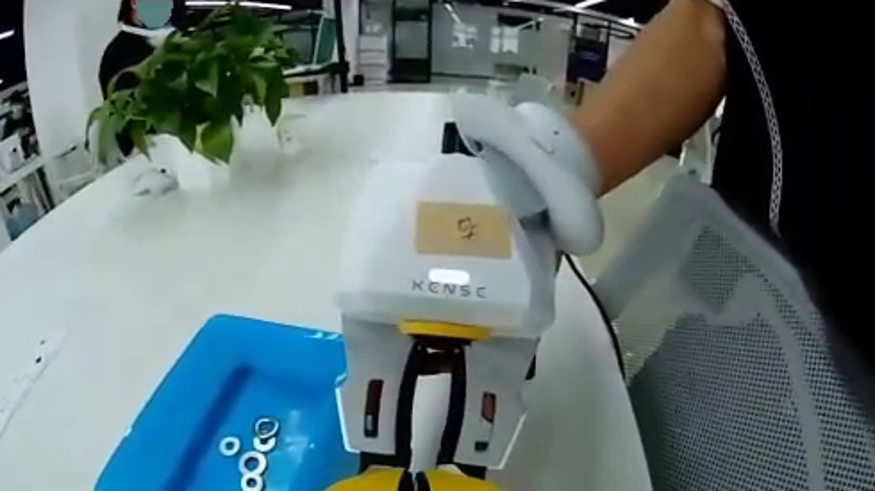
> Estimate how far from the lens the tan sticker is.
~0.098 metres.
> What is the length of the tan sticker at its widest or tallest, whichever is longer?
~0.025 metres.
